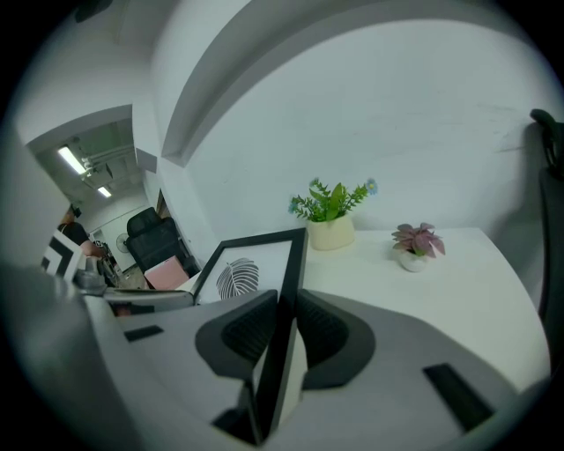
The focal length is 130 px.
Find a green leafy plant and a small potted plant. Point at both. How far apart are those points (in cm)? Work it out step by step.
Green leafy plant: at (326, 204), depth ≈ 32.1 cm
Small potted plant: at (330, 225), depth ≈ 30.7 cm
Offset in the image plane ≈ 5.0 cm
Depth offset = 32.1 - 30.7 = 1.4 cm
Total distance = sqrt(offset in the image plane^2 + depth offset^2) = sqrt(5.0^2 + 1.4^2) = 5.2 cm
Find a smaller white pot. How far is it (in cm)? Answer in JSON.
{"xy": [406, 259], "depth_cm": 17.7}
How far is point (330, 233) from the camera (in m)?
0.313
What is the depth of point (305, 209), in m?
0.366
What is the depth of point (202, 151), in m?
0.666
